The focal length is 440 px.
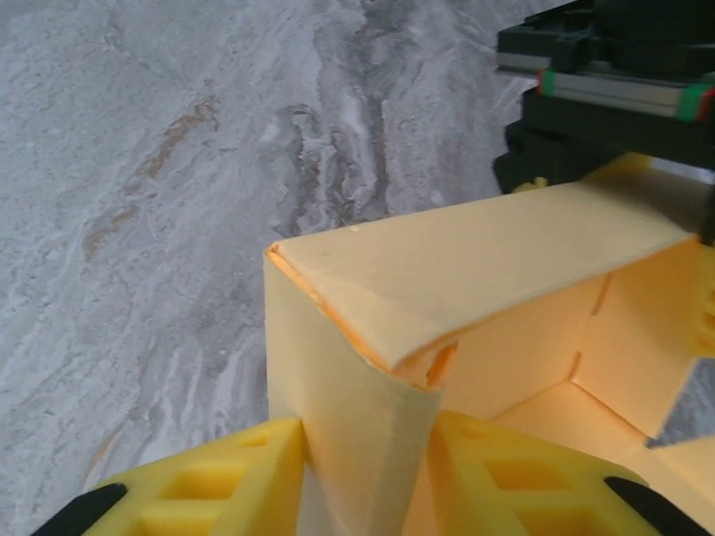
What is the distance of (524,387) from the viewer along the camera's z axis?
178 mm

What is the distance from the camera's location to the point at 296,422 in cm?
8.7

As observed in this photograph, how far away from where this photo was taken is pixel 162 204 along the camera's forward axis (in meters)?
0.22

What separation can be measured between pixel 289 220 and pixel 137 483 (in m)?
0.19

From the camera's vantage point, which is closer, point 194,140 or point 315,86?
point 194,140

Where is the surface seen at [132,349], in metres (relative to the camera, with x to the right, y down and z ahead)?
(-0.097, 0.035, 0.188)

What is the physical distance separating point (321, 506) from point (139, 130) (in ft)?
0.72

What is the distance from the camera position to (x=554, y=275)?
7.8cm

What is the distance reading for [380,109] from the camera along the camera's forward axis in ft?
1.04

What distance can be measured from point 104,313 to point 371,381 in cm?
17.0

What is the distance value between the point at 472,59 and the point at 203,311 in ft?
1.08

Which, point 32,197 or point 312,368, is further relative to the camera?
point 32,197

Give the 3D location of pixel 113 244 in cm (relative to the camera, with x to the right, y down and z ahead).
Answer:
(-11.4, -1.1, 20.5)

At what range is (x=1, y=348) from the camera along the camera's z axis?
0.17 meters

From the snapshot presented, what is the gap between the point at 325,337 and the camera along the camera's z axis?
0.07 metres

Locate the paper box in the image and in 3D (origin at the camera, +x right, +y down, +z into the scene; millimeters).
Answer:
(505, 256), at (28, -2, 83)

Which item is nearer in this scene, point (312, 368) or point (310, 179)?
point (312, 368)

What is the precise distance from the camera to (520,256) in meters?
0.08
